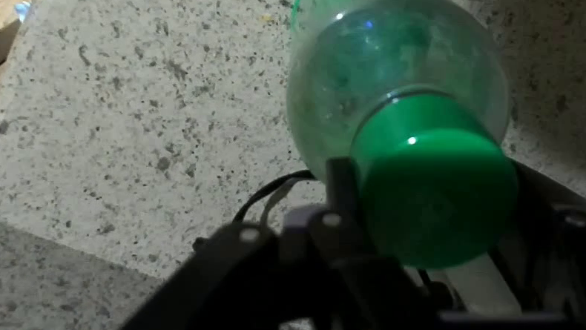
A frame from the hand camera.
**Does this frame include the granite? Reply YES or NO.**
YES

